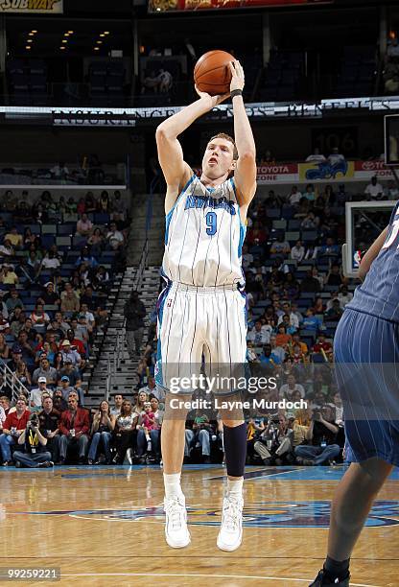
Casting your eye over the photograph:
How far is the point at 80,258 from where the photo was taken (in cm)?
2353

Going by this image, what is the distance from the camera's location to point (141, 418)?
1577cm

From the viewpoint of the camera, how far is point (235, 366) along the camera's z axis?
557cm

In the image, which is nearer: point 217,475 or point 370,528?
point 370,528

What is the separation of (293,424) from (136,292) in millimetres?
8231

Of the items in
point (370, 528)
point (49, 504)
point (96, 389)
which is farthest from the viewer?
point (96, 389)

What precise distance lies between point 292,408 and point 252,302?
6.65m

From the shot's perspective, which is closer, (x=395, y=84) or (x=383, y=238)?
(x=383, y=238)

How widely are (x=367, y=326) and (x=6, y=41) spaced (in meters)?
27.1

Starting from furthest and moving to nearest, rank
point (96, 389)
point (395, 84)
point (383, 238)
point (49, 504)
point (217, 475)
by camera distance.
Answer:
1. point (395, 84)
2. point (96, 389)
3. point (217, 475)
4. point (49, 504)
5. point (383, 238)

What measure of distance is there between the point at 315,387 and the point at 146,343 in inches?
241

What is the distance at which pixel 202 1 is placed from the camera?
25531 millimetres

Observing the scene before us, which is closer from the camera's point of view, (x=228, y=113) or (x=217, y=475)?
(x=217, y=475)

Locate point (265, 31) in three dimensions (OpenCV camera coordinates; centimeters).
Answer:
(187, -748, 2838)

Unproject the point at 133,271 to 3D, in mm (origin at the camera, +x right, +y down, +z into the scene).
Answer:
(-1616, -531, 24469)

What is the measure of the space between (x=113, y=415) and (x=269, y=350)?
3.45m

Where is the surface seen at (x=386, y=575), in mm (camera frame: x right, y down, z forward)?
(1054, 1591, 5621)

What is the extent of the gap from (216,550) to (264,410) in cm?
852

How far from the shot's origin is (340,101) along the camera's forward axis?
2519 cm

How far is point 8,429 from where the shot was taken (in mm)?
15898

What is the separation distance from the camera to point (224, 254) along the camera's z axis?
5641 mm

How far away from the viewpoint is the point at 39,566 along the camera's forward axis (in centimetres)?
590

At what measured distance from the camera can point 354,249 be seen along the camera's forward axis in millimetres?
16953
